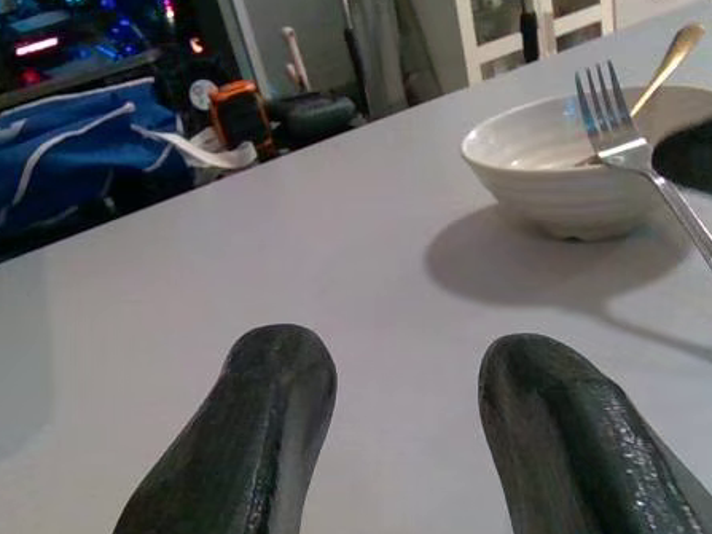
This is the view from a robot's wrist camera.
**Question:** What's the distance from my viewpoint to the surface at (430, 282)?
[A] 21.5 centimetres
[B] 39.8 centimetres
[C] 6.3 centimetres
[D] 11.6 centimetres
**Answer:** B

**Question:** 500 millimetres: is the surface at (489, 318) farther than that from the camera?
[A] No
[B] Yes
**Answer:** A

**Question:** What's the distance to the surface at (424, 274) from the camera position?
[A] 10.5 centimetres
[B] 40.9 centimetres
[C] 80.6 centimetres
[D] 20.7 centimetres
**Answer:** B

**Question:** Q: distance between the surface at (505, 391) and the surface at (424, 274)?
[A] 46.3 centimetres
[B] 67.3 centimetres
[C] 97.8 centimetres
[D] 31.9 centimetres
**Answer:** D

